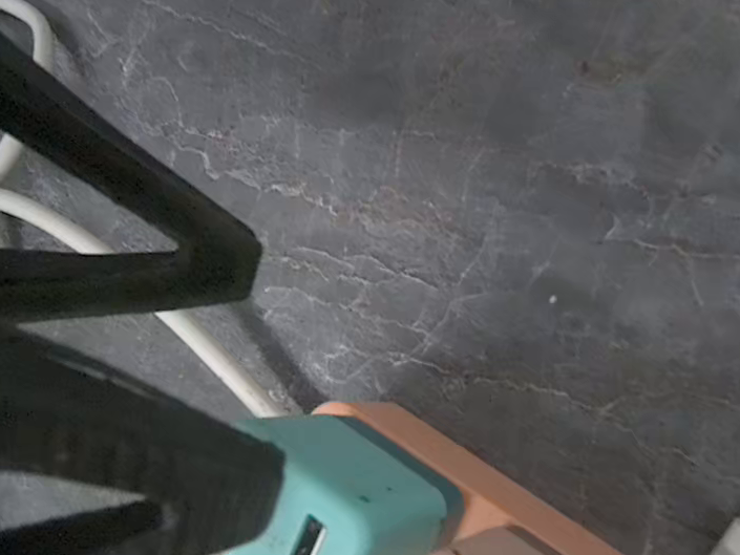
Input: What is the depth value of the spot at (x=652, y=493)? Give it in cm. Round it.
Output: 17
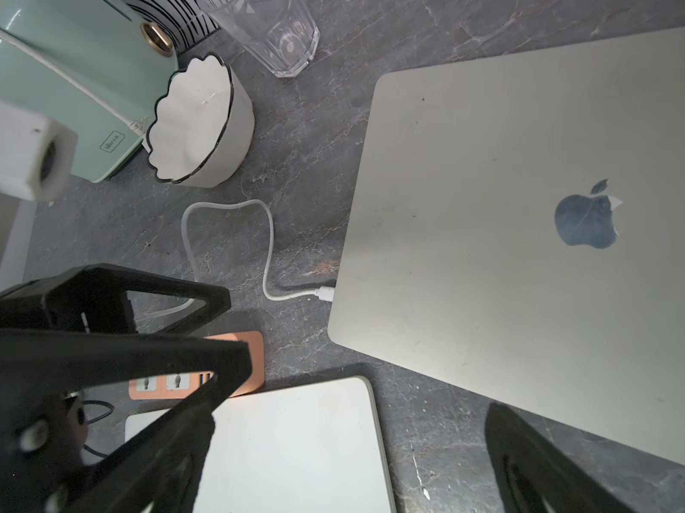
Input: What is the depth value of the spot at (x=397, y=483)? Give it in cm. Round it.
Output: 20
